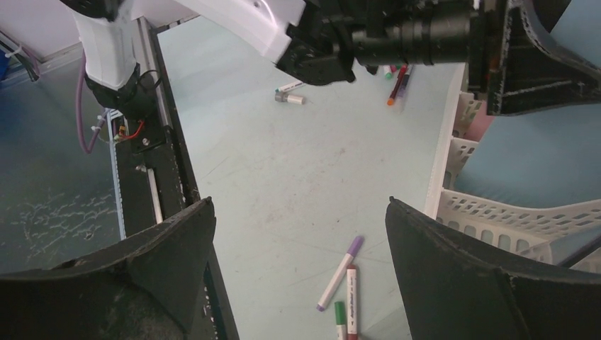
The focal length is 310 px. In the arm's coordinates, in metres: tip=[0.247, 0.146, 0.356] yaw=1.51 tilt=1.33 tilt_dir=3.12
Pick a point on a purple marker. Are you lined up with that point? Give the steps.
Purple marker: pixel (354, 249)
Spot straight below the gripper: (334, 276)
Gap right in the picture: about 0.033 m
Gap up in the picture: about 0.038 m
Picture right, in the arm's axes = (cos(yaw), sin(yaw)) = (cos(1.51), sin(1.51)) = (0.061, 0.998)
Picture up, in the arm's axes = (-sin(yaw), cos(yaw)) = (-0.998, 0.061)
Move = gap right * picture right + gap up * picture up = 0.033 * (0.061, 0.998) + 0.038 * (-0.998, 0.061) = (-0.036, 0.035) m
New position = tip + move = (0.247, 0.146) + (-0.036, 0.035) = (0.211, 0.181) m
Distance to move = sqrt((-0.036)^2 + 0.035^2) = 0.050 m
Lined up (within 0.02 m)? 0.050 >= 0.02, so no
